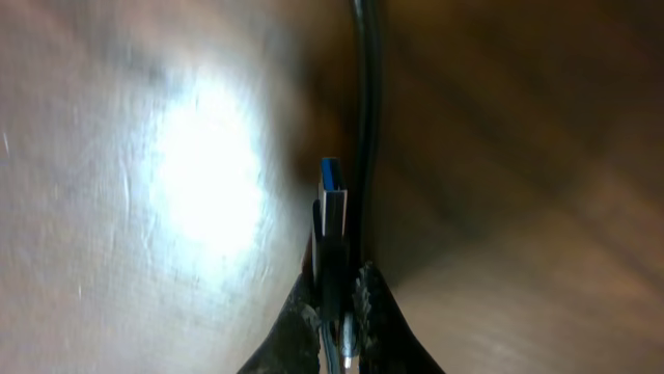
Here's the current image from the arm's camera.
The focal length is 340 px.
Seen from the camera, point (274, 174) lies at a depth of 0.083 meters.
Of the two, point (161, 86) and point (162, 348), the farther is point (162, 348).
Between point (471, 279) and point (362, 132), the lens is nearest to point (362, 132).
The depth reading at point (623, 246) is 0.091 meters.
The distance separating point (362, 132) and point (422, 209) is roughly 0.026 meters.
